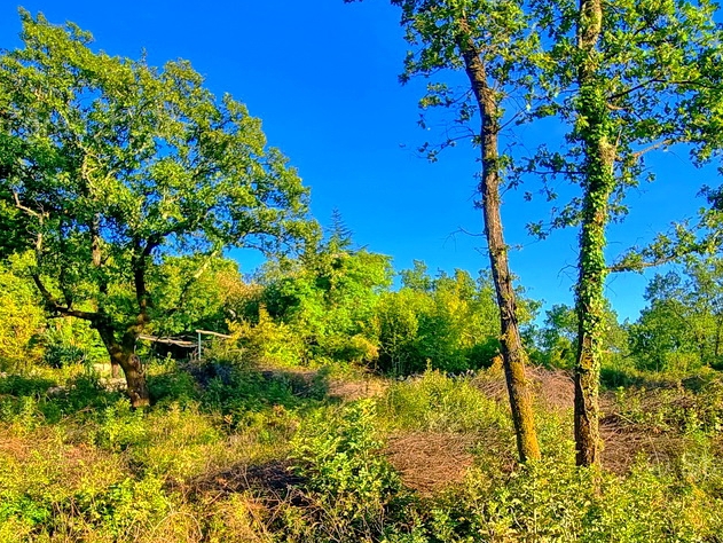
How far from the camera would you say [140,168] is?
12229 mm

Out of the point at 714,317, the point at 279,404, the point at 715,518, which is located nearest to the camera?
the point at 715,518

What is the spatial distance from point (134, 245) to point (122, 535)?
334 inches

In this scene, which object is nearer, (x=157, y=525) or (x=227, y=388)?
(x=157, y=525)

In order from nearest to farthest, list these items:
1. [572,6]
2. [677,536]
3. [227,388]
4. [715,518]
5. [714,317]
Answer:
1. [677,536]
2. [715,518]
3. [572,6]
4. [227,388]
5. [714,317]

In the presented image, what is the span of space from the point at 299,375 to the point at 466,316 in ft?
35.9

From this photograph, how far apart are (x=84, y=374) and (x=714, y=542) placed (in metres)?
16.8

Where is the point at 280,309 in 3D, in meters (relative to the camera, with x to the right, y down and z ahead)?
(-4.21, 2.44, 25.75)

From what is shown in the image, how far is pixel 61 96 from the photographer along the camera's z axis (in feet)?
39.2

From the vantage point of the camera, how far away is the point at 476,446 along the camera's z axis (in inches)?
285

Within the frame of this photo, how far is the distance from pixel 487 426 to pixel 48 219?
11201 millimetres

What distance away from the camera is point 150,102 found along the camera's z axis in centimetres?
1241

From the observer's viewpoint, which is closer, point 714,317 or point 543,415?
point 543,415

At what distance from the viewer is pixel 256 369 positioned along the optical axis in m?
16.1

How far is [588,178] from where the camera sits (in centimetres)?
666

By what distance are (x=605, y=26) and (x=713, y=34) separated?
130 centimetres

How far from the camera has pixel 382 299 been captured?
26.1 m

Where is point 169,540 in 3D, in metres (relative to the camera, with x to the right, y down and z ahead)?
(-2.33, 3.32, 5.47)

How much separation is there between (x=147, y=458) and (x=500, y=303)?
6.48 m

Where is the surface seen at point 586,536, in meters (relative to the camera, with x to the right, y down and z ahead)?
(1.96, 2.34, 3.75)

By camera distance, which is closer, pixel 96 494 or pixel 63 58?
pixel 96 494

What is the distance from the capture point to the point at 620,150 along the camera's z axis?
6.67m

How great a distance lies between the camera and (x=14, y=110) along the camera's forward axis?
472 inches
